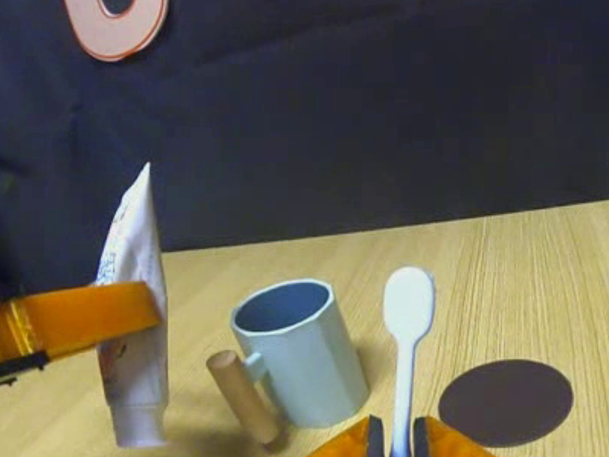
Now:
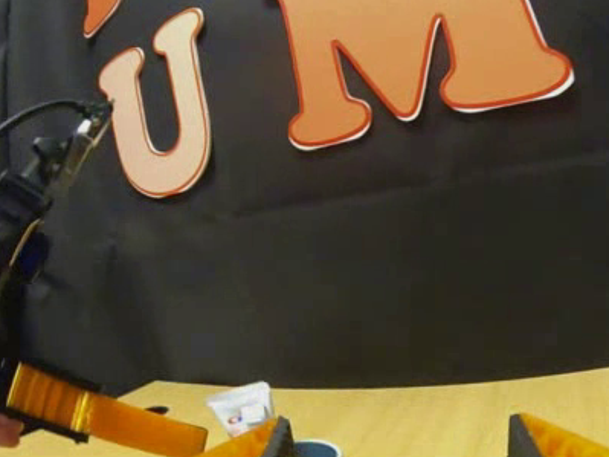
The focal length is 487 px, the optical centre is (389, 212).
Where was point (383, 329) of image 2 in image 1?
[359, 169]
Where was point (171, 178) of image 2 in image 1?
[128, 37]
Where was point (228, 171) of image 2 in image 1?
[187, 22]
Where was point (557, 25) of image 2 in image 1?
out of view
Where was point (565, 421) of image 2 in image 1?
[553, 251]
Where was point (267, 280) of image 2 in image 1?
[237, 130]
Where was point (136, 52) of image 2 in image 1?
out of view
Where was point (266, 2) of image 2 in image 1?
out of view
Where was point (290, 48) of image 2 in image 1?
out of view
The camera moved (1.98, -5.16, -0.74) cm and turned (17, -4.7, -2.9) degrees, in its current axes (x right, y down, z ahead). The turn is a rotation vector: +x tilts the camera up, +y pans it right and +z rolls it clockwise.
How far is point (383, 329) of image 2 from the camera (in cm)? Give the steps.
Match in image 1: (359, 169)
Lens distortion: too large to triangulate
Depth ~ 62.8 cm
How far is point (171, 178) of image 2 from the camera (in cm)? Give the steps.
Match in image 1: (128, 37)
Lens distortion: too large to triangulate
Depth ~ 73.4 cm
